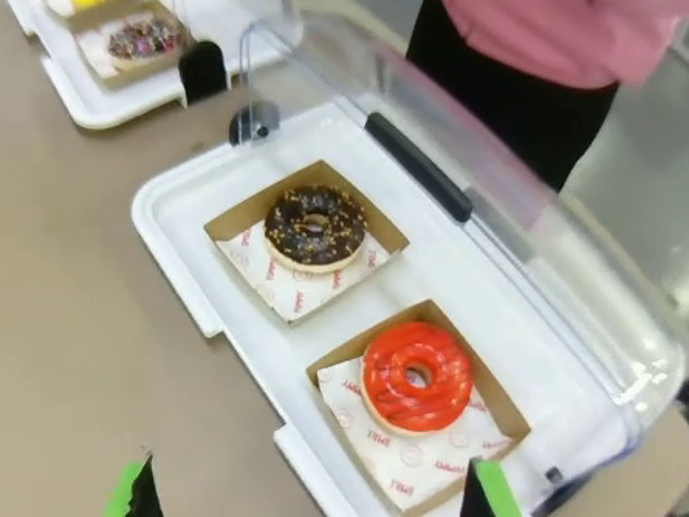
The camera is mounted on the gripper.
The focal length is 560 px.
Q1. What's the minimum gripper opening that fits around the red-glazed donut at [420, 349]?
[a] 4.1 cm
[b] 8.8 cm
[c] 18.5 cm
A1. [b] 8.8 cm

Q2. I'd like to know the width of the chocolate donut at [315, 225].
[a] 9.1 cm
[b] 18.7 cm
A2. [a] 9.1 cm

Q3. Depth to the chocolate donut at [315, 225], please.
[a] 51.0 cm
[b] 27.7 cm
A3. [a] 51.0 cm

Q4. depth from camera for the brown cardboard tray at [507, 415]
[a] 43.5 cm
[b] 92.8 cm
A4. [a] 43.5 cm

